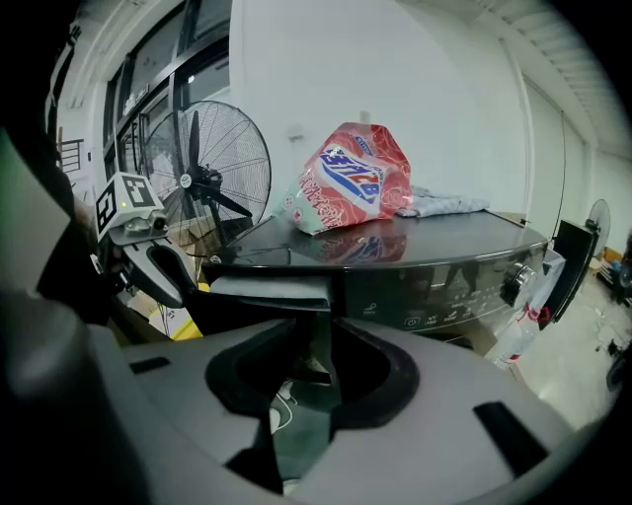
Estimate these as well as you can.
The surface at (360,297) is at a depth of 5.8 inches.
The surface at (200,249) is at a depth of 38.5 inches.
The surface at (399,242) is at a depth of 6.7 inches.
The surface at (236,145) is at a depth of 22.1 inches.
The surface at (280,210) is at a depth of 10.4 inches.
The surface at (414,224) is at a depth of 8.6 inches.
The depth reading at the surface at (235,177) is 24.7 inches.
